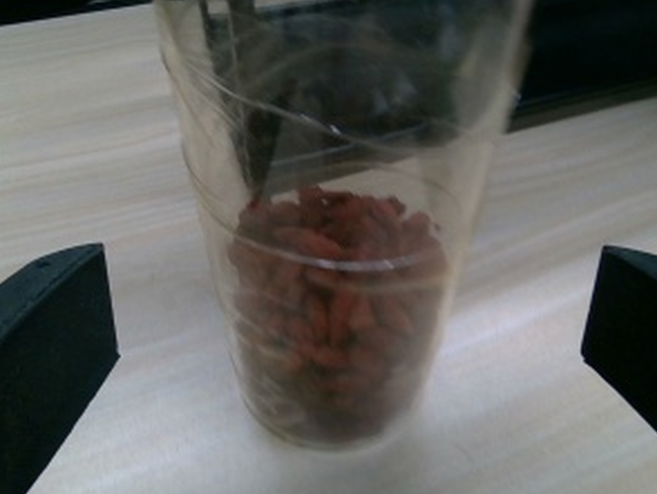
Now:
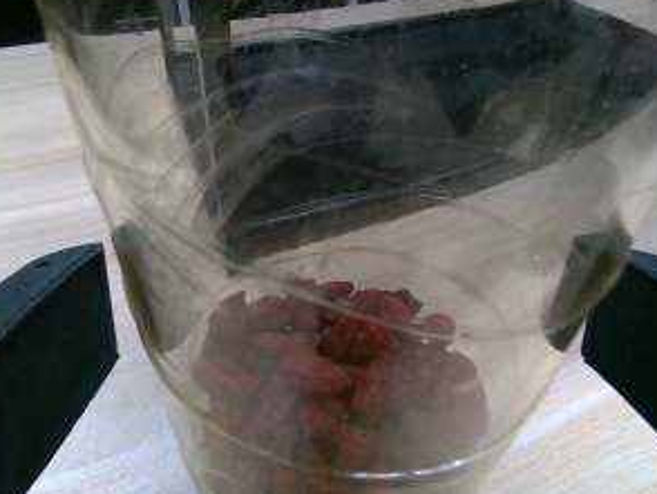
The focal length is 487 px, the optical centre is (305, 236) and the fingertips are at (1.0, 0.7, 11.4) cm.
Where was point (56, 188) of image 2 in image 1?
[103, 140]
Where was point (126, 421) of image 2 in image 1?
[172, 313]
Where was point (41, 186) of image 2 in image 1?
[90, 138]
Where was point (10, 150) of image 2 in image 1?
[62, 109]
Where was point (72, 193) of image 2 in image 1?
[117, 143]
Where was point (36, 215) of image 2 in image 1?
[88, 162]
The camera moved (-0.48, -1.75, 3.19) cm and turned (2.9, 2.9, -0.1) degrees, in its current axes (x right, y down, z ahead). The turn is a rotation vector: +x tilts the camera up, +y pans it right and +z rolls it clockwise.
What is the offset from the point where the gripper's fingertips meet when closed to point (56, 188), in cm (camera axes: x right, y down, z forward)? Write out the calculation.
In image 1: (103, 140)
Lens distortion: small
With the camera's turn undone = (103, 140) rotated by (-2.9, -2.9, 0.1) degrees = (76, 163)
Parallax in y = 163 − 188 = -25 px
Pixels from centre = 163 − 236 = -73 px
Depth = (focal length × move down − pixels from centre × move ahead) ÷ parallax = (487 × (-1.75) − (-73) × 3.19) ÷ (-25) = (-852.25 − (-232.87)) ÷ (-25) = -619.38 ÷ (-25) = 24.8 cm
Right of the camera = (x − centre x) × depth ÷ focal length = (56 − 305) × 24.8 ÷ 487 = -12.7 cm
Down from the camera = (y − centre y) × depth ÷ focal length = (188 − 236) × 24.8 ÷ 487 = -2.4 cm
From the fingertips = (right, down, depth) − fingertips = (-12.7, -2.4, 24.8) − (1.0, 0.7, 11.4) = (-13.7, -3.1, 13.4) cm
Between the fingers? no
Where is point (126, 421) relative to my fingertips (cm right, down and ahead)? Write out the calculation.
In image 1: (172, 313)
Lens distortion: small
With the camera's turn undone = (172, 313) rotated by (-2.9, -2.9, 0.1) degrees = (144, 340)
Parallax in y = 340 − 421 = -81 px
Pixels from centre = 340 − 236 = 104 px
Depth = (focal length × move down − pixels from centre × move ahead) ÷ parallax = (487 × (-1.75) − 104 × 3.19) ÷ (-81) = (-852.25 − 331.76) ÷ (-81) = -1184.01 ÷ (-81) = 14.6 cm
Right of the camera = (x − centre x) × depth ÷ focal length = (126 − 305) × 14.6 ÷ 487 = -5.4 cm
Down from the camera = (y − centre y) × depth ÷ focal length = (421 − 236) × 14.6 ÷ 487 = 5.5 cm
From the fingertips = (right, down, depth) − fingertips = (-5.4, 5.5, 14.6) − (1.0, 0.7, 11.4) = (-6.4, 4.8, 3.2) cm
Between the fingers? no
